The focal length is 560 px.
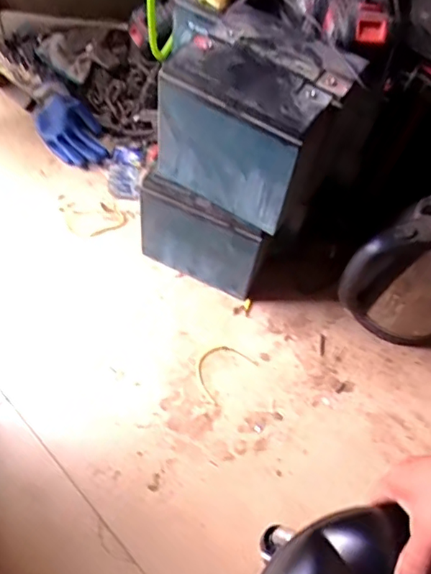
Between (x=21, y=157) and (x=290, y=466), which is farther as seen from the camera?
(x=21, y=157)

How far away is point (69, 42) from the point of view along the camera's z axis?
1.02 meters

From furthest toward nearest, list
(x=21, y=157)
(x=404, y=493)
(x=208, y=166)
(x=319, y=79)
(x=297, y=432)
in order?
(x=21, y=157)
(x=297, y=432)
(x=208, y=166)
(x=319, y=79)
(x=404, y=493)

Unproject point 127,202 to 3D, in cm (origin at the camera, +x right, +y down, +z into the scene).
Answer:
(-14.4, -13.9, 91.4)

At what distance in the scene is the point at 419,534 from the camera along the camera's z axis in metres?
0.46

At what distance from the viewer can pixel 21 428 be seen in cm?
71.6

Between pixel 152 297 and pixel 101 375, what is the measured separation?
0.14 meters

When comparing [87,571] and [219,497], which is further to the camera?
[219,497]

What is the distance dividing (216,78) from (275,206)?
158 millimetres

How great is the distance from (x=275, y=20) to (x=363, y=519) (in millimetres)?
554

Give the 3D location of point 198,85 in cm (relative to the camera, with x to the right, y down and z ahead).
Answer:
(-1.8, -21.4, 59.2)

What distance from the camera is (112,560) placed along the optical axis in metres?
0.65

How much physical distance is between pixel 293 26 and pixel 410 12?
0.16m

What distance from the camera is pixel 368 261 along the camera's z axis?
702 millimetres

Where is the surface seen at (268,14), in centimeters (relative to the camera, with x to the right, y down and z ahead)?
(6.3, -32.6, 67.0)

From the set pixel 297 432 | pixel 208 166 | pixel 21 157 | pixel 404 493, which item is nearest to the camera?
pixel 404 493

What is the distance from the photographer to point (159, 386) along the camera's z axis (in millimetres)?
761

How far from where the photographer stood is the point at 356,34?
626 mm

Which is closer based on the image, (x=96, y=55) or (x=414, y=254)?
(x=414, y=254)

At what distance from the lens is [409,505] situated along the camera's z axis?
489 millimetres

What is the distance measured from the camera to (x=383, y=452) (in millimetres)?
749

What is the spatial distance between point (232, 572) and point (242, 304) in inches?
14.06
